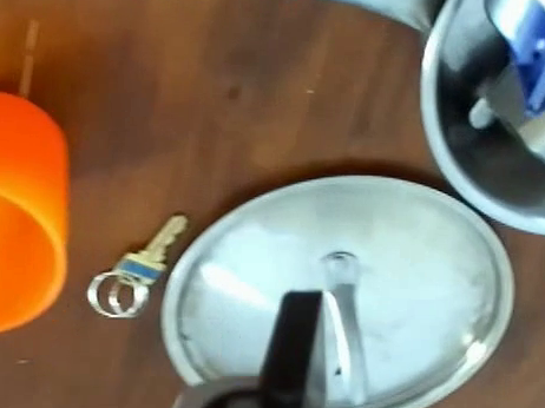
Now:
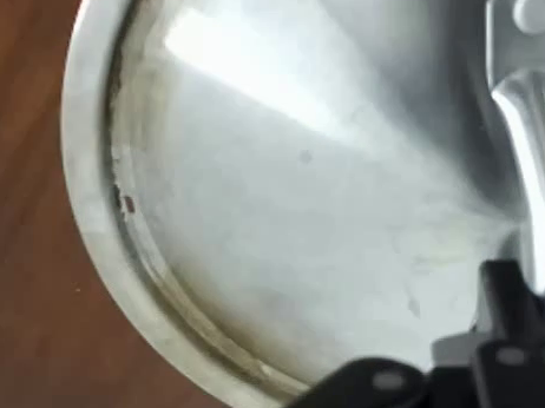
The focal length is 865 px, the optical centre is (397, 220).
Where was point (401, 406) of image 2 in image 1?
on the gripper
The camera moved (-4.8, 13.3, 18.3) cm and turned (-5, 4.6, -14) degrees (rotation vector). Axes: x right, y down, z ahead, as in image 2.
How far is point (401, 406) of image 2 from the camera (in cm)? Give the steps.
Match in image 1: it moves with the camera, so can't triangulate
Depth ≈ 11.4 cm
